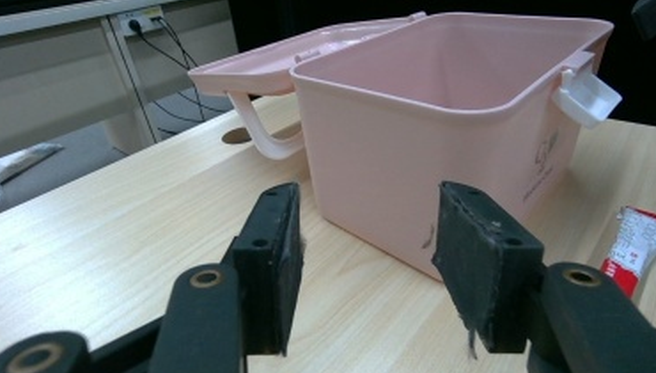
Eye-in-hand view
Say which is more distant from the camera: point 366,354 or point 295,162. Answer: Point 295,162.
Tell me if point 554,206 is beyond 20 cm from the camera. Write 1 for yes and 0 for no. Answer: 1
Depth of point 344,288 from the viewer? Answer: 26.5 cm.
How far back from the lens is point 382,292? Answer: 25.9 cm.
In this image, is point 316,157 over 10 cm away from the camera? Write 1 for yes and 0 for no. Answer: 1
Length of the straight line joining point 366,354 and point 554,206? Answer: 20.5 cm.
